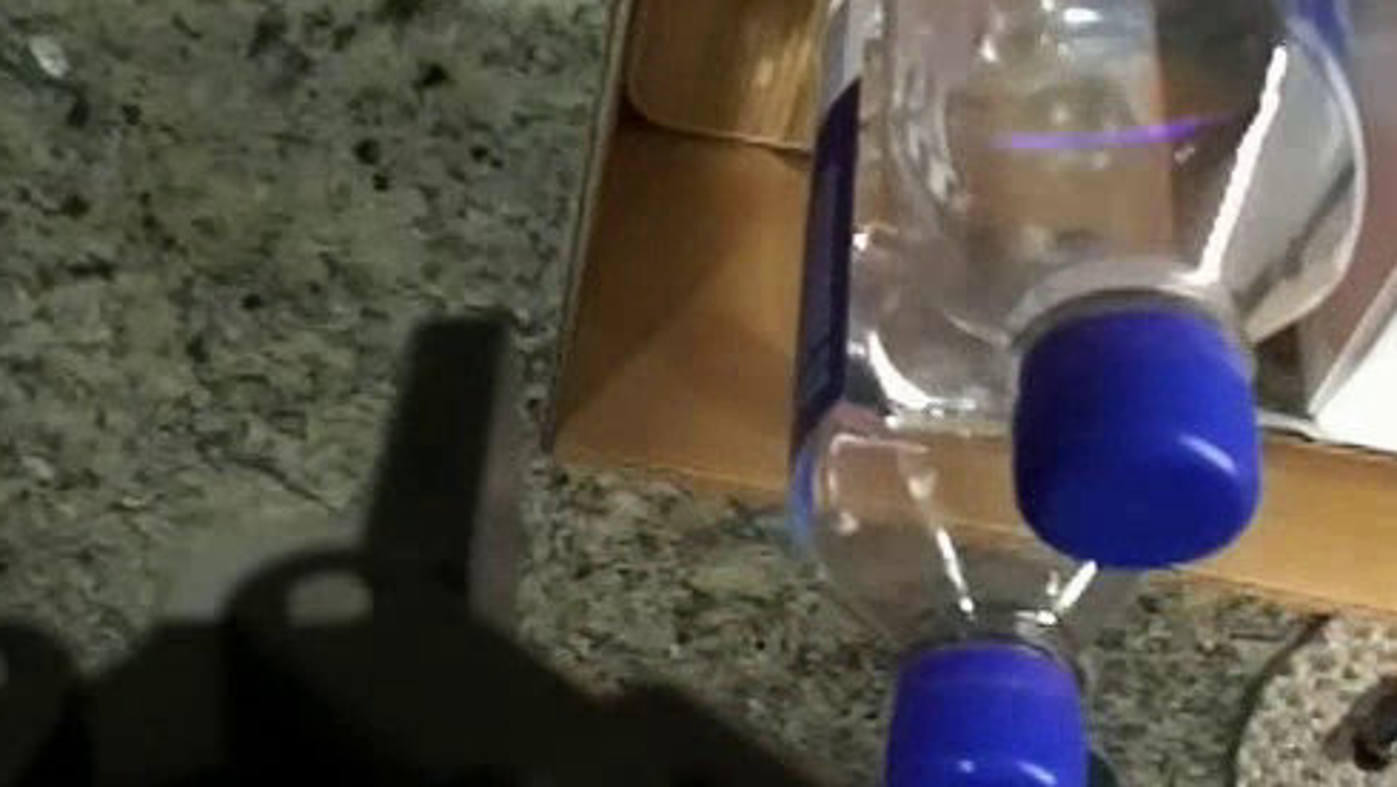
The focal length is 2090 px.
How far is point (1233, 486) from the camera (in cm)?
25.7
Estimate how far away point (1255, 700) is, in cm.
71.2
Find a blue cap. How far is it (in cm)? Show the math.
Pixel: (1130, 412)
Edges: (1136, 303), (1136, 566)
Span in the image = 566 - 303 = 263 px
Actual span ≈ 3.3 cm
Depth = focal length * actual span / span in the image = 2090 * 3.3 / 263 = 26.2 cm
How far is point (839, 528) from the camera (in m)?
0.350
